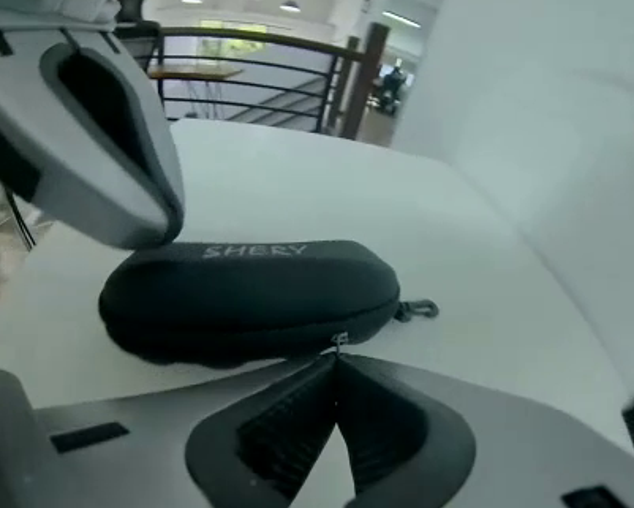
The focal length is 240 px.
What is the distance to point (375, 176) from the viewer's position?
36.1 centimetres

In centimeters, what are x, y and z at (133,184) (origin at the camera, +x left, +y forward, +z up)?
(6.3, 7.0, 2.3)

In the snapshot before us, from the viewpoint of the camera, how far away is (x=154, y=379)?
0.396 feet

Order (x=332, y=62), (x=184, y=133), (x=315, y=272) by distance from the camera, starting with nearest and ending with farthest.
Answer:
(x=315, y=272) → (x=184, y=133) → (x=332, y=62)

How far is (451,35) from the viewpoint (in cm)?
46.6

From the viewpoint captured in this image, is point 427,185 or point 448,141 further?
point 448,141

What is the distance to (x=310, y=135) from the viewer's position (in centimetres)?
45.1

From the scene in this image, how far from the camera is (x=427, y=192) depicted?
35.6 centimetres

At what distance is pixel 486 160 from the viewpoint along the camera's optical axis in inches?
15.38

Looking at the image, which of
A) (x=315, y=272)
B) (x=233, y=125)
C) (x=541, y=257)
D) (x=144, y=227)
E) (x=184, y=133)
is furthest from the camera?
(x=233, y=125)

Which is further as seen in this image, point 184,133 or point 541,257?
point 184,133

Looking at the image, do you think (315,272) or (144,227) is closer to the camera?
(144,227)

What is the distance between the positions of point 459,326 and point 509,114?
42.6 cm

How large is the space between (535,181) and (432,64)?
569mm

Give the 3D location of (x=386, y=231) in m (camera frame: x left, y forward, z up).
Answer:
(-0.078, 0.260, 0.025)

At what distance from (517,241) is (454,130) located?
346 mm

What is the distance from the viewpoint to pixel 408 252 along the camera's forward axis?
241 mm

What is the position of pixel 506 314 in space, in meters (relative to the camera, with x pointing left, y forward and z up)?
(-0.188, 0.194, -0.064)

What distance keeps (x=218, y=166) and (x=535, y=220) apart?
48.2 cm

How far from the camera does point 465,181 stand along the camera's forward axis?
438 mm

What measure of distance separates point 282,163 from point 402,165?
23.4cm

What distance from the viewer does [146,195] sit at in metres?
0.07

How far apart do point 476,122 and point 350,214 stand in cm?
41.6
